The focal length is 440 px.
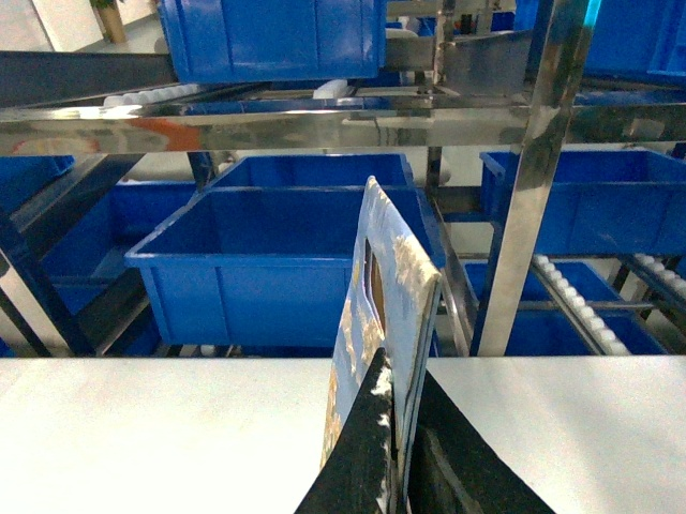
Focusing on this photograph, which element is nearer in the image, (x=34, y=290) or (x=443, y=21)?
(x=34, y=290)

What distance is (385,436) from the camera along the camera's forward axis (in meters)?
0.069

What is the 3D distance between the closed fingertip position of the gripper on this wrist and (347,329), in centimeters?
7.1

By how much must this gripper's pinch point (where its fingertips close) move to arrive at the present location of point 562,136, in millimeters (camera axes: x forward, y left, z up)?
(304, -186, 147)

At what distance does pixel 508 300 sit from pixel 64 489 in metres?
0.569

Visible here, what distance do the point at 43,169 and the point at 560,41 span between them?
840 millimetres

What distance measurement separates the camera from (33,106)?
2.032ft

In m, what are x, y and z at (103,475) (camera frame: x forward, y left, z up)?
(0.499, 0.296, -0.245)

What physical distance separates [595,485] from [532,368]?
0.158 meters

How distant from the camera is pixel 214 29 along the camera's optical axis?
2.238ft

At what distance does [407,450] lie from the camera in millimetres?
77

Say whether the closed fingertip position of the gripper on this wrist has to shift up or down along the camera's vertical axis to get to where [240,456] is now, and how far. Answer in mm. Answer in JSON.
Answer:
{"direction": "down", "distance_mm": 204}

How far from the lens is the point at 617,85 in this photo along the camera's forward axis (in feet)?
1.592

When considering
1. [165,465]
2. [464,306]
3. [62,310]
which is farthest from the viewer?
[464,306]

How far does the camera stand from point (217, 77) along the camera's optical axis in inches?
28.08

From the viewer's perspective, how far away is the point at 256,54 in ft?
2.280

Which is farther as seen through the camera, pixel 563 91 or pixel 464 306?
pixel 464 306

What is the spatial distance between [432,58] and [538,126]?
2.555ft

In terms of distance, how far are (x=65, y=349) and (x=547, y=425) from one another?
0.689 metres

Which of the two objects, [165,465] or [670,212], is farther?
[670,212]

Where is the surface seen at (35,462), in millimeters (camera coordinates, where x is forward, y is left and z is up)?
(514, 387, -235)

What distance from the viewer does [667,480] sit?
475 millimetres

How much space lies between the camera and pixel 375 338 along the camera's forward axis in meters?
0.118

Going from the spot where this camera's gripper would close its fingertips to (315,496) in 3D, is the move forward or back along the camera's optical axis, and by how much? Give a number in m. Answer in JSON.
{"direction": "back", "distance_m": 0.040}

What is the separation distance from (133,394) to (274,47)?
568 millimetres

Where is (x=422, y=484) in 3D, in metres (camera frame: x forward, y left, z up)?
(0.076, -0.012, -0.038)

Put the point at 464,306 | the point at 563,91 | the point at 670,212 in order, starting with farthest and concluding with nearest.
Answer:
the point at 670,212 > the point at 464,306 > the point at 563,91
